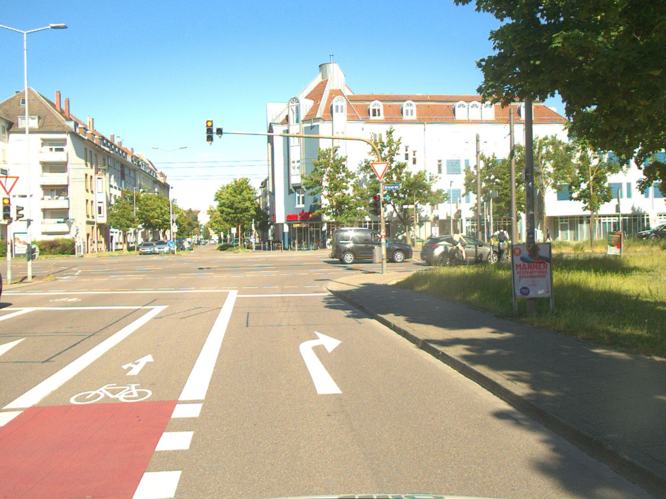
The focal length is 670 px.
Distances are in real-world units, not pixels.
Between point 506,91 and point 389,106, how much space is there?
72.7m

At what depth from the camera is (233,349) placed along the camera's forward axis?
31.9ft

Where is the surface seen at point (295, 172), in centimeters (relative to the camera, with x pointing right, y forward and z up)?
(-423, 7597, 827)

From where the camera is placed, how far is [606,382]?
20.9 ft

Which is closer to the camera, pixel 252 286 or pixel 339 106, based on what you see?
pixel 252 286

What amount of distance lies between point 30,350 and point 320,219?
6503cm

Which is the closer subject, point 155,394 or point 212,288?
point 155,394

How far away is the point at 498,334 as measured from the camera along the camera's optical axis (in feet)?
31.7

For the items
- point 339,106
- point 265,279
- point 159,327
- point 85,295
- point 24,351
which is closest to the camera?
point 24,351

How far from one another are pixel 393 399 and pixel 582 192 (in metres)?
65.0

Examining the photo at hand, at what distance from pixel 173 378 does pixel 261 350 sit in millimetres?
1979

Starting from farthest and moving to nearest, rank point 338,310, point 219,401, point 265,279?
point 265,279 > point 338,310 > point 219,401

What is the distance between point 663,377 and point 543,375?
1139 mm

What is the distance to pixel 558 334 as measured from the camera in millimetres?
9389

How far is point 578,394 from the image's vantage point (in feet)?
19.8

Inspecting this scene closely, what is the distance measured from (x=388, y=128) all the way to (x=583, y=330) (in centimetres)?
6992

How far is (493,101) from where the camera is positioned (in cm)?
971

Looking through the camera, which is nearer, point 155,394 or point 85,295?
point 155,394

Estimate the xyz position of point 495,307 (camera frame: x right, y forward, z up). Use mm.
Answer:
(3050, 12562, -1051)

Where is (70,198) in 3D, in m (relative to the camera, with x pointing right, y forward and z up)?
(-31.05, 80.69, 5.70)

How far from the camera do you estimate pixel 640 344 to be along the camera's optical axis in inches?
322

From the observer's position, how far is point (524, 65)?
26.7ft

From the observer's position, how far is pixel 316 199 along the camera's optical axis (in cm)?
7499
